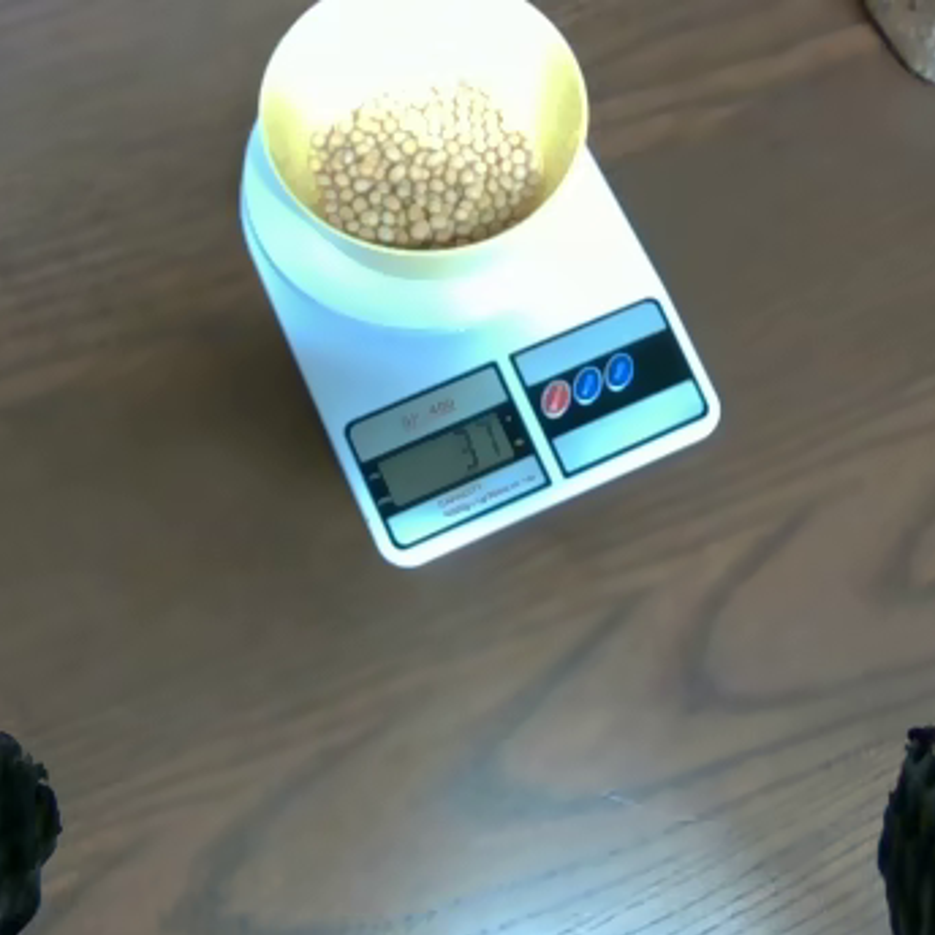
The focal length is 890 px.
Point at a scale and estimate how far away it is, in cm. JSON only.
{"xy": [512, 419], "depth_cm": 35.6}
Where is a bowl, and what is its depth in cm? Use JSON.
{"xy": [422, 137], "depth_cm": 35.5}
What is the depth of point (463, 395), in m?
0.355
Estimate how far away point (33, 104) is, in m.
0.409
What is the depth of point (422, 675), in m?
0.349
